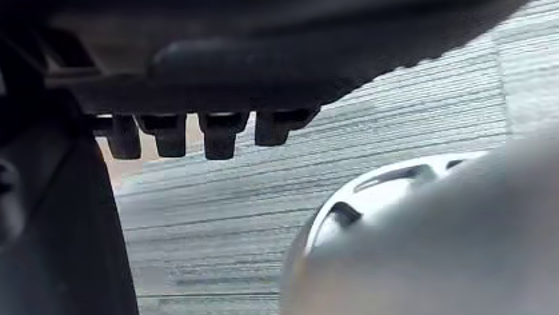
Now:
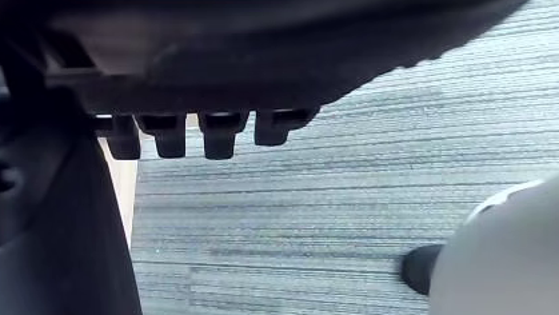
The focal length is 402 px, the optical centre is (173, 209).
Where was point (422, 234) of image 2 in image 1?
hidden
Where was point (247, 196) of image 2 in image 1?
[204, 226]
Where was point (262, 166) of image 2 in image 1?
[215, 195]
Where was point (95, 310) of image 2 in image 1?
on the gripper
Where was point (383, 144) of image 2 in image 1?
[324, 164]
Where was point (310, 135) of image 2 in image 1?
[255, 161]
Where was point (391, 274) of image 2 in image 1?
hidden
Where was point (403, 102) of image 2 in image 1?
[339, 119]
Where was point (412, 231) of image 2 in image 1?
hidden
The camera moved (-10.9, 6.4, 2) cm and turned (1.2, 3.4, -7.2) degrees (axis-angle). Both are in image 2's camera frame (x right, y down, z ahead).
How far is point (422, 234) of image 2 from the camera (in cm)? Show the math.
Match in image 1: hidden, so can't triangulate
Depth: about 52.9 cm
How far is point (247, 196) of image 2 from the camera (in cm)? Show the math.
Match in image 1: (204, 226)
Lens distortion: small
Corrected for the turn = (204, 226) rotated by (-1.2, -3.4, 7.2) degrees = (177, 237)
Disparity in x = 177 - 247 = -70 px
Pixels from centre = 177 - 173 = 4 px
Depth = (focal length * move right - pixels from centre * move ahead) / disparity = (402 * (-10.9) - 4 * 2) / (-70) = (-4381.8 - 8) / (-70) = -4389.8 / (-70) = 62.7 cm
